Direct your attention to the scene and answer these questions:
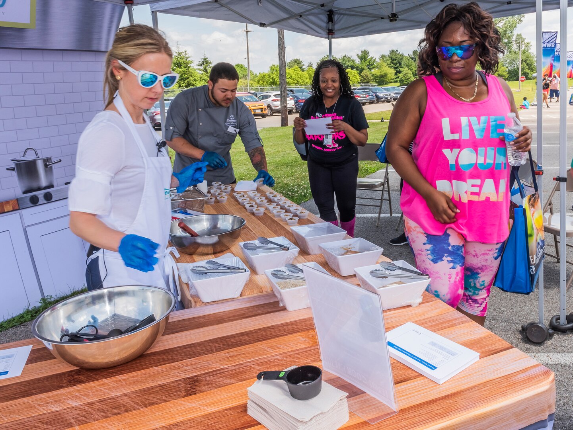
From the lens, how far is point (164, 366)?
1352mm

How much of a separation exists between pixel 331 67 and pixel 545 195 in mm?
4723

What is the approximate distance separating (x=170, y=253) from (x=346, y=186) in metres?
2.03

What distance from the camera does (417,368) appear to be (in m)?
1.29

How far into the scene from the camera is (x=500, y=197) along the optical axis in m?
2.00

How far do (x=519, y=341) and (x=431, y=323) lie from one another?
80.8 inches

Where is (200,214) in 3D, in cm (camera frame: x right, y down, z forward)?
(-52, 0, 275)

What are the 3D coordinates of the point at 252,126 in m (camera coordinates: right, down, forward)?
(-0.30, -0.78, 4.02)

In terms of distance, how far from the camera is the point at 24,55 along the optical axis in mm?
3522

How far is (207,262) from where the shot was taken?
1972 mm

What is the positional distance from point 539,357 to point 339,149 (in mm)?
2094

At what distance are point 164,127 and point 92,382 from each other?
127 inches

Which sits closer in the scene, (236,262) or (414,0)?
(236,262)

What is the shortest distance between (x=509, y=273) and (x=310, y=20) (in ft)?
15.0

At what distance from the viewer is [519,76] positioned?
136 ft

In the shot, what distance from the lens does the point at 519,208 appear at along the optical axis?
215 cm

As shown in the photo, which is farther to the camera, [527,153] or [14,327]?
[14,327]

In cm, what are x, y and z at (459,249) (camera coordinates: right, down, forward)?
(78, 15, 206)

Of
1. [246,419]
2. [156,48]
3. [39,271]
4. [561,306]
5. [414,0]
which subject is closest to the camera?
[246,419]

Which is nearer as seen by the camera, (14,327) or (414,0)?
(14,327)

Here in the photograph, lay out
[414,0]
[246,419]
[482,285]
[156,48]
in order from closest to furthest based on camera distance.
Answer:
[246,419] < [156,48] < [482,285] < [414,0]

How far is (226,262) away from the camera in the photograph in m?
2.01

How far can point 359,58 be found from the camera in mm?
49289
